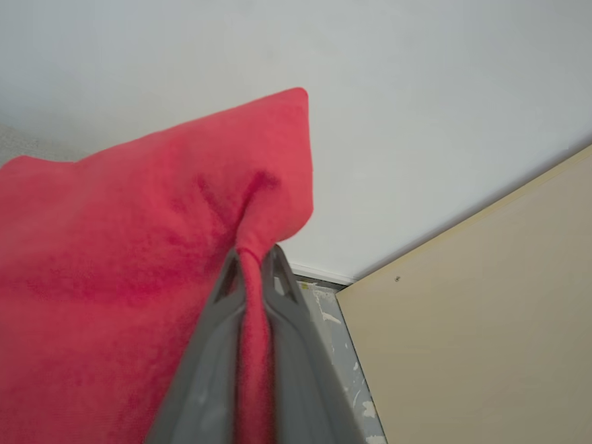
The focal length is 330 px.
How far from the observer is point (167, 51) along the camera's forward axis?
38.3cm

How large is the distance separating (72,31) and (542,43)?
1.878 ft

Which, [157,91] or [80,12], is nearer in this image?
[80,12]

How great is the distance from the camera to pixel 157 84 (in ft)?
1.334

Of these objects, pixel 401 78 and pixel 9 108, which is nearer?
pixel 9 108

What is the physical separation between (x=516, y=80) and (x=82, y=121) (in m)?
0.599

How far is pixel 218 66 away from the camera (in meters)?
0.413

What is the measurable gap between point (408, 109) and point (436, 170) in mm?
152

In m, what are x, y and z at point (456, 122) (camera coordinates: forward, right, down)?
(0.544, 0.248, -0.153)

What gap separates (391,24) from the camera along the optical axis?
16.62 inches

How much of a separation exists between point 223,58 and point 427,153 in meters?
0.362

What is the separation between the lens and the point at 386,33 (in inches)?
16.85

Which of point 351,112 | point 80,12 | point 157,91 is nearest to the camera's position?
point 80,12

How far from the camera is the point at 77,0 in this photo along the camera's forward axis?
0.324 meters

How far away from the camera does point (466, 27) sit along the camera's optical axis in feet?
1.434

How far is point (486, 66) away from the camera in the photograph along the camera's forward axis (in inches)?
18.88

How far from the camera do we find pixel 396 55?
1.481 feet

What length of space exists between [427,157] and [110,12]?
494 millimetres

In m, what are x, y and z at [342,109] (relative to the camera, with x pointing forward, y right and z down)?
(0.490, 0.064, -0.160)

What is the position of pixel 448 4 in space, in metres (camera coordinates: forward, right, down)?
(0.412, 0.177, -0.254)

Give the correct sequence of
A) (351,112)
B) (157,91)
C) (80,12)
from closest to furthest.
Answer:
(80,12) → (157,91) → (351,112)

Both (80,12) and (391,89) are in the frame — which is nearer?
(80,12)

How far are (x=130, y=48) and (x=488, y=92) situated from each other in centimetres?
48.6
